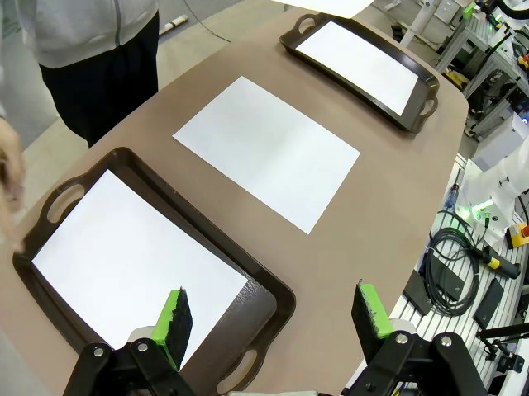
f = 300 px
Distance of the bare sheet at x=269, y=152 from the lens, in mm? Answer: Estimated at 538 mm.
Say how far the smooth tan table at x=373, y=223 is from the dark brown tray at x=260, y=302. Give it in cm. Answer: Approximately 25 cm.
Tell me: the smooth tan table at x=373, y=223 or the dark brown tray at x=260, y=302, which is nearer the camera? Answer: The dark brown tray.
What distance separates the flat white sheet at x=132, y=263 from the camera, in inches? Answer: 16 in or so.
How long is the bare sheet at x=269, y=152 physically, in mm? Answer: Around 296 mm long.
